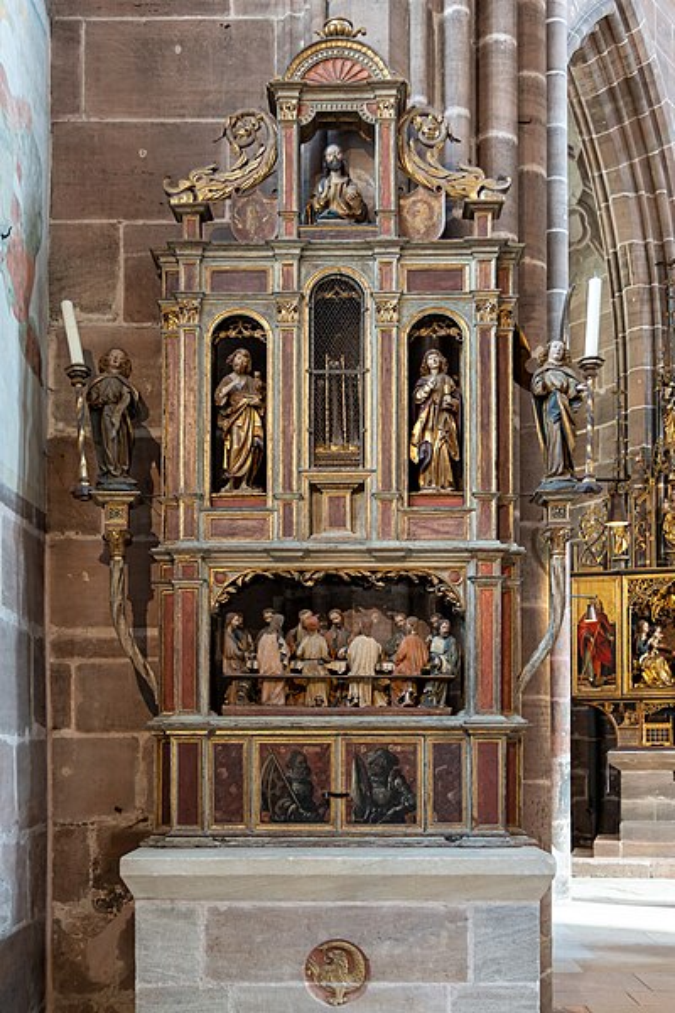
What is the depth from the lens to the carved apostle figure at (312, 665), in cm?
711.7
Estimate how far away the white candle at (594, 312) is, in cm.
692.6
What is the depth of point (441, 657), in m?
7.109
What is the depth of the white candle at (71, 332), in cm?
706.2
